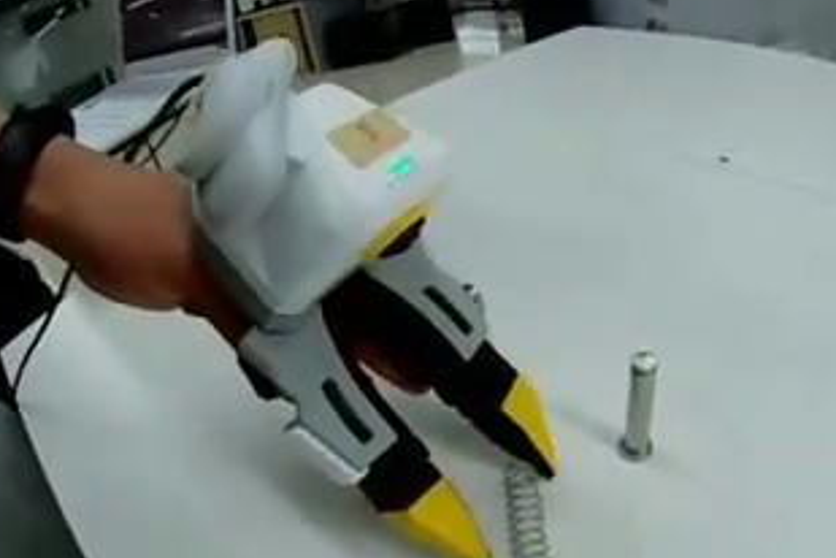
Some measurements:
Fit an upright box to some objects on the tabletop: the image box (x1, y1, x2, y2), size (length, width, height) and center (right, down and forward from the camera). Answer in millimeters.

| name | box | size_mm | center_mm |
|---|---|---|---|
| metal pin | [617, 352, 657, 460] | [13, 8, 57] | [97, 58, 235] |

